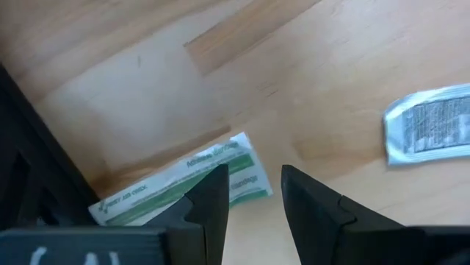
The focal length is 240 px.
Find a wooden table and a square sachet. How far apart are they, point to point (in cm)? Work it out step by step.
Wooden table: pixel (308, 81), depth ≈ 10.2 cm
Square sachet: pixel (430, 132), depth ≈ 10.3 cm
Difference in the image plane ≈ 5.9 cm
Depth difference = 10.3 − 10.2 = 0.1 cm
Total distance = √(difference in the image plane² + depth difference²) = √(5.9² + 0.1²) = 5.9 cm
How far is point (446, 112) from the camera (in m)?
0.10
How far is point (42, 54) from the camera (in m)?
0.11
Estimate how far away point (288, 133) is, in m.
0.11
